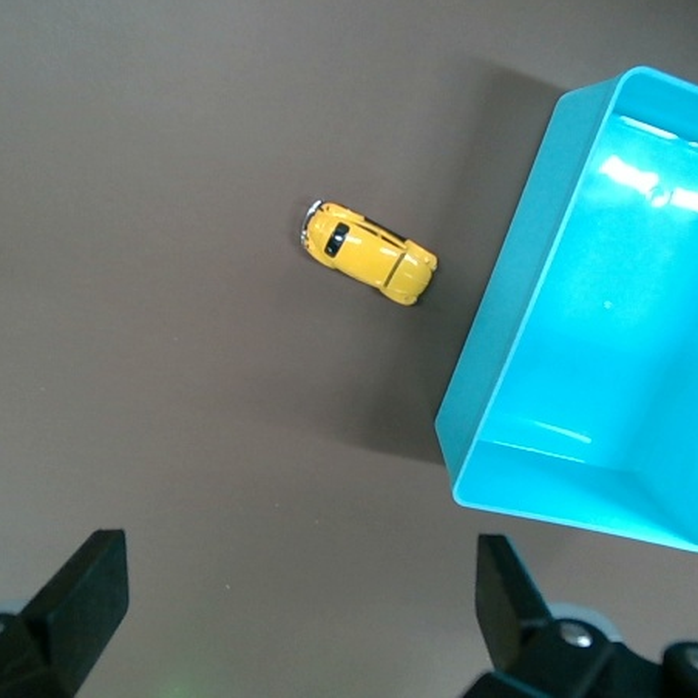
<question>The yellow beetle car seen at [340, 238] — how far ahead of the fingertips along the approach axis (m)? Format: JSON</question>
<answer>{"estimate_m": 0.295}</answer>
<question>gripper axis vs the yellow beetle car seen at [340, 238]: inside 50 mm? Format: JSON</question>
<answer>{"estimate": false}</answer>
